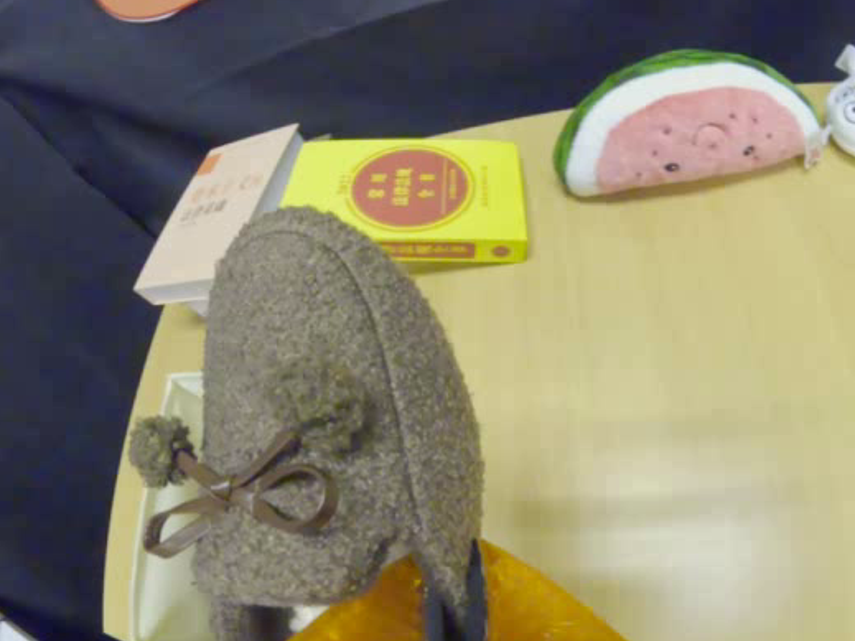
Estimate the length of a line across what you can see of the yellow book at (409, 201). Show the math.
Actual size ~ 26.6 cm
Endpoints: (280, 201), (524, 201)
Apparent size = 524 - 280 = 244 px
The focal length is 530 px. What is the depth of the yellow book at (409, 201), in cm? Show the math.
Distance = focal length * actual size / apparent size = 530 * 26.6 / 244 = 57.8 cm
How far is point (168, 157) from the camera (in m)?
0.836
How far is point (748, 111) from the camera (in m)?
0.456
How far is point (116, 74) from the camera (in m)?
0.658
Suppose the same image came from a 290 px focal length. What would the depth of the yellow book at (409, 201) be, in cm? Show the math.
Distance = focal length * actual size / apparent size = 290 * 26.6 / 244 = 31.6 cm
